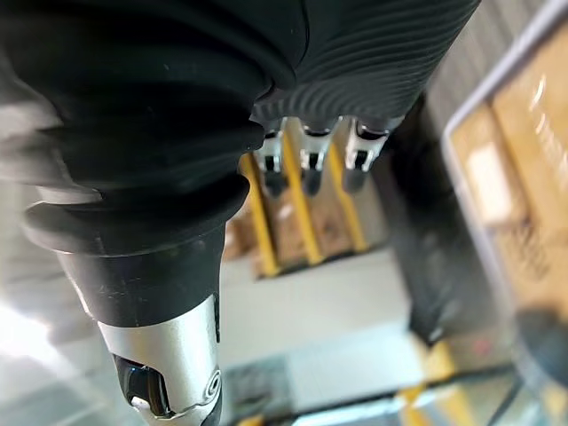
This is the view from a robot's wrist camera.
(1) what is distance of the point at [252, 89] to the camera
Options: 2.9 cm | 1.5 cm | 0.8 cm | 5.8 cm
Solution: 5.8 cm
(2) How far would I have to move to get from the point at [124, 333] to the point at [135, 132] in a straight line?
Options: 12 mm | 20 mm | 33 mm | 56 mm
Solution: 56 mm
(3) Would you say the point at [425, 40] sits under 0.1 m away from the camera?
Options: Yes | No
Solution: Yes
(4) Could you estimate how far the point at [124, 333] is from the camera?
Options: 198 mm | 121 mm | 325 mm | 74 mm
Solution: 74 mm
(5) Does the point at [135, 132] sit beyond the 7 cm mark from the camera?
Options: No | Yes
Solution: No
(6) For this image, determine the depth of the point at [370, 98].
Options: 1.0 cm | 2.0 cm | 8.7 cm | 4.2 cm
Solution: 8.7 cm
